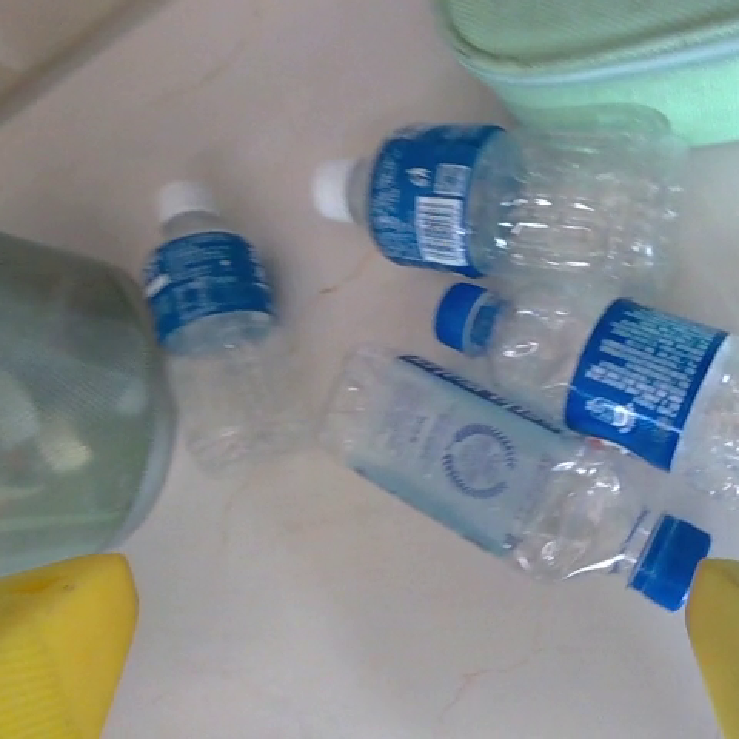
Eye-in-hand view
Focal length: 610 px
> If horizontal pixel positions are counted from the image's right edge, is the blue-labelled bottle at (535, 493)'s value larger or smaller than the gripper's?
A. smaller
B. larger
A. smaller
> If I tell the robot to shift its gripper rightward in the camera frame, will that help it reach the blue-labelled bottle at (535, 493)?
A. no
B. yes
B. yes
